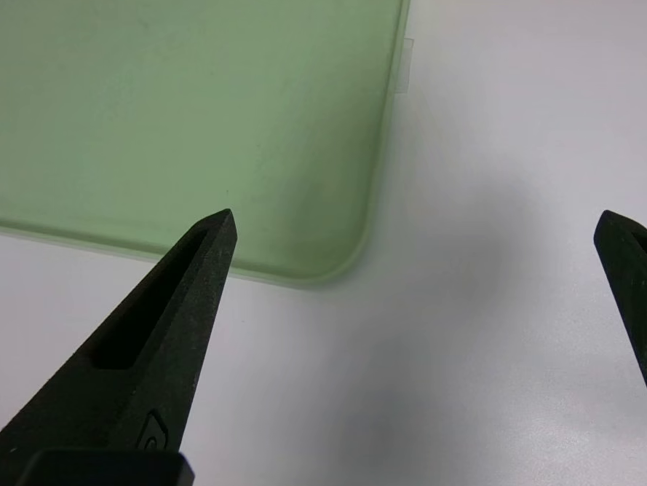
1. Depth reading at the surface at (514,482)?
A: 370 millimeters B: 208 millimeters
B: 208 millimeters
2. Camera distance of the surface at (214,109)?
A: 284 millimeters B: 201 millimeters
A: 284 millimeters
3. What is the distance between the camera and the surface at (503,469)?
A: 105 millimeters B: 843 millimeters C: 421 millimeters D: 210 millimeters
D: 210 millimeters
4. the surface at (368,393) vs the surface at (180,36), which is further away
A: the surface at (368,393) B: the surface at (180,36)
B: the surface at (180,36)
